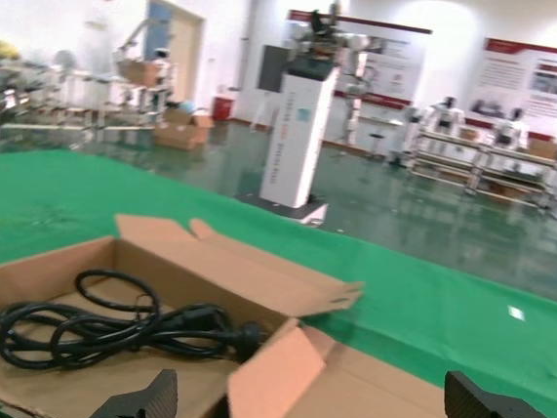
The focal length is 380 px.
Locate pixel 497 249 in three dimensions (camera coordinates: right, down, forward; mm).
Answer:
(2009, 371, 3443)

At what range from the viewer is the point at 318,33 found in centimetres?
247.8

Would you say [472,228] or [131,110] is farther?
[131,110]

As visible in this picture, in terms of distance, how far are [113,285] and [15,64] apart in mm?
4730

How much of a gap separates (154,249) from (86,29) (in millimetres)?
5323

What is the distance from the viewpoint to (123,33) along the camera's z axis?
5250mm

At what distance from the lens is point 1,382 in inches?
11.19

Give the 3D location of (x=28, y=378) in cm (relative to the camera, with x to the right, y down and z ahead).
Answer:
(-19.5, 13.2, 29.2)

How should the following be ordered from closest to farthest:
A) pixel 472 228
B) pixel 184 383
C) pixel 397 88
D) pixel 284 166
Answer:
1. pixel 184 383
2. pixel 284 166
3. pixel 472 228
4. pixel 397 88

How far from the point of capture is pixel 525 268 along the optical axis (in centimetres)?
315.0

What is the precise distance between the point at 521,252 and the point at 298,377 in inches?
154.12

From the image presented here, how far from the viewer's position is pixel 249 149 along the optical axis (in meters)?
5.467

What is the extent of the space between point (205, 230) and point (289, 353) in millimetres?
363

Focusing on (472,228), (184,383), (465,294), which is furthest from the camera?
(472,228)

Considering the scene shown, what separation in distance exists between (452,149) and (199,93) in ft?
13.837

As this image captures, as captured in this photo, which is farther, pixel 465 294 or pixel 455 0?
pixel 455 0

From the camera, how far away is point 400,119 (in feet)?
20.576

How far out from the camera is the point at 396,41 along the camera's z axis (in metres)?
6.137

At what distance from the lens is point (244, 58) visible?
661.4cm

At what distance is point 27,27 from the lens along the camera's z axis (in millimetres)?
4128

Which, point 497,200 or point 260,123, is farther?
point 260,123

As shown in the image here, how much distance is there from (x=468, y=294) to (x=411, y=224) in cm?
321.1

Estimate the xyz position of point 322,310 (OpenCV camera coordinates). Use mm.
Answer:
(45, 104, 392)
